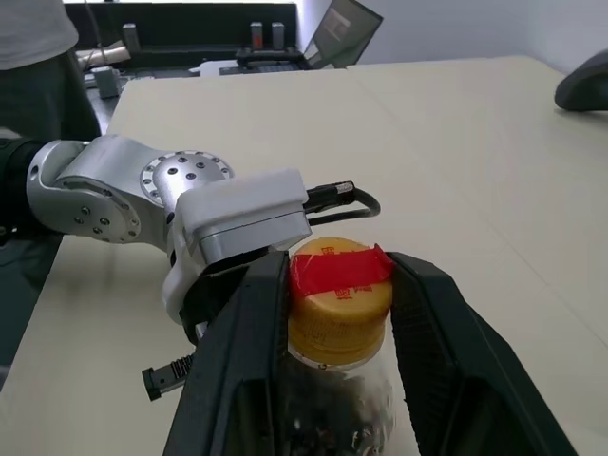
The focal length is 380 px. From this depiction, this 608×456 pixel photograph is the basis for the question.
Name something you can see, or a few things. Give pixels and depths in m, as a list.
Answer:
- yellow cap (339, 309): 0.083 m

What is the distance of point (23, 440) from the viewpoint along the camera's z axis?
0.701 feet

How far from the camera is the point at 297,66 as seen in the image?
3.460 feet

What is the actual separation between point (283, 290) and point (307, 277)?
0.010m

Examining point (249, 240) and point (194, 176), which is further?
point (194, 176)

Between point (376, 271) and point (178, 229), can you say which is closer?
point (376, 271)

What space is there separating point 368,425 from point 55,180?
0.718 ft

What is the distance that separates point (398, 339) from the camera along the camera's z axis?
90 millimetres

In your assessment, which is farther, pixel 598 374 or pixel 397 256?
pixel 598 374

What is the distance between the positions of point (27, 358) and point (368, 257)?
0.268 meters

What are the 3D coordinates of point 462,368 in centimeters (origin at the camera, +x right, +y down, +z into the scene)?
(2.7, 2.3, 6.1)

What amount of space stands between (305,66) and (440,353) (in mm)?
1052

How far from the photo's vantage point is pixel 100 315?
27.9 cm

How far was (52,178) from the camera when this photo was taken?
22.4 cm

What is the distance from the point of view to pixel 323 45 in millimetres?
959

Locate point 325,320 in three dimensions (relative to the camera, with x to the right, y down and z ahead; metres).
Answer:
(0.006, 0.021, 0.084)

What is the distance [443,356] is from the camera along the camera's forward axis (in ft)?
0.209

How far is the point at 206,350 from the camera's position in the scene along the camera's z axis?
0.065 meters
